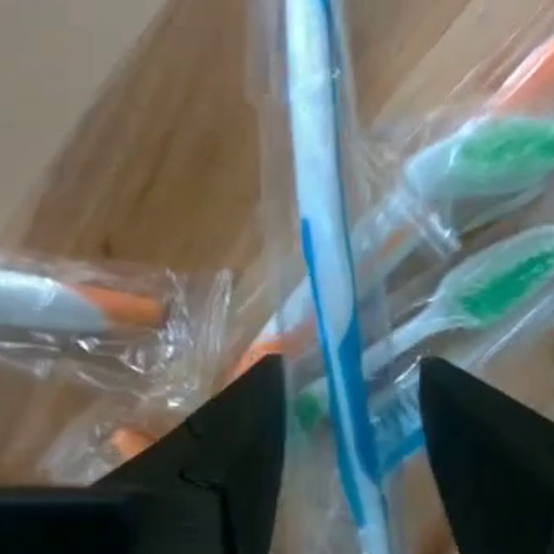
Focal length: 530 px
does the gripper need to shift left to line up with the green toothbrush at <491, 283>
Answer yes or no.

no

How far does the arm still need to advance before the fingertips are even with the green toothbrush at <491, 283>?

6 mm

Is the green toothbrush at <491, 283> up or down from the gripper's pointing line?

up

